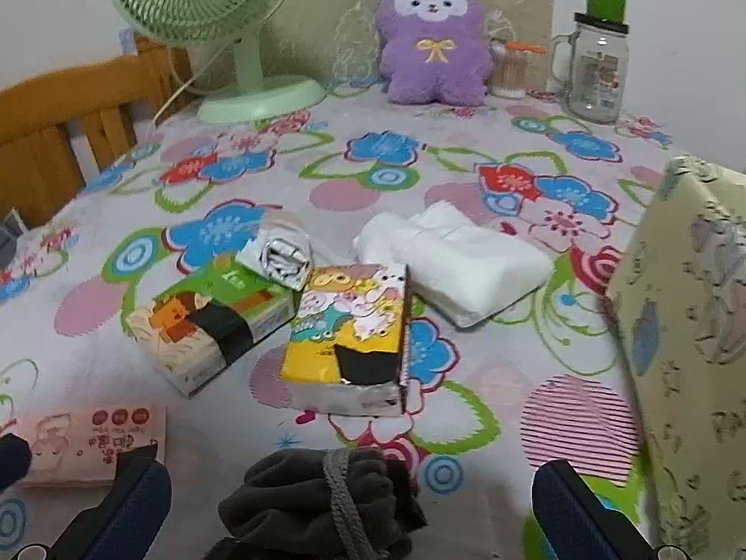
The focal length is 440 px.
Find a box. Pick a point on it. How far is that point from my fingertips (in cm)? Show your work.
Where the fingertips would meet: pixel (354, 459), depth ≈ 12.9 cm
Box: pixel (344, 362), depth ≈ 17.3 cm
Forward = object depth − fingertip depth = 17.3 − 12.9 = 4.4 cm
Right of the fingertips ≈ -0.3 cm
Down from the fingertips ≈ -2.7 cm
Straight-line distance = √(forward² + right² + down²) = √(4.4² + (-0.3)² + (-2.7)²) = 5.2 cm
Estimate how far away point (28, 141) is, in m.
0.641
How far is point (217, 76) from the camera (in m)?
0.590
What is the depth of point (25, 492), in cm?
15.8
